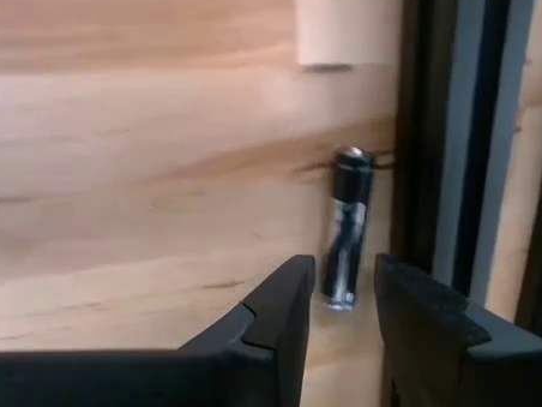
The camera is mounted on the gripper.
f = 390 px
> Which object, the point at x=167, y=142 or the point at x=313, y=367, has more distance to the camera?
point at x=313, y=367
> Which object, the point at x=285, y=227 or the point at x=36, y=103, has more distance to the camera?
point at x=285, y=227
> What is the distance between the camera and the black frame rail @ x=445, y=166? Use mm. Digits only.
91
